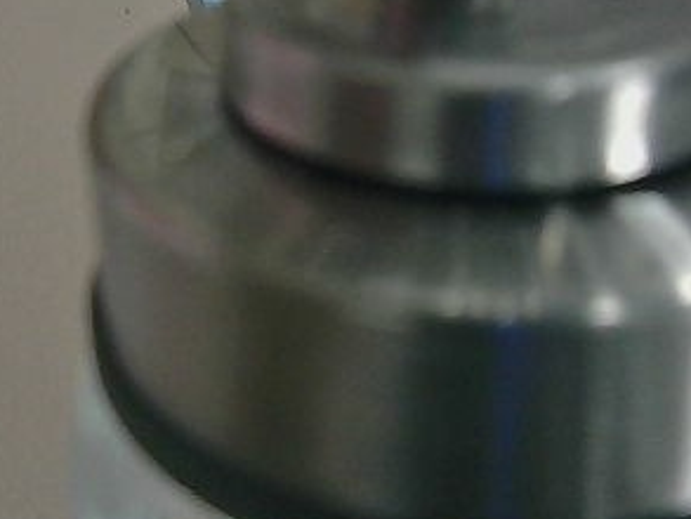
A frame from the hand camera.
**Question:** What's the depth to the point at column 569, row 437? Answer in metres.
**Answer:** 0.220m

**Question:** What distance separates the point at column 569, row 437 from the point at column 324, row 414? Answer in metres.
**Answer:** 0.048m

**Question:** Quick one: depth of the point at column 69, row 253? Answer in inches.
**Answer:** 17.6in

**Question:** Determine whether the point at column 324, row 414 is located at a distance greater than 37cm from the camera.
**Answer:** No

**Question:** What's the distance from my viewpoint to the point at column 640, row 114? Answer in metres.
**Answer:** 0.240m

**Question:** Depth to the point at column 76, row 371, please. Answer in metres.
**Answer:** 0.447m

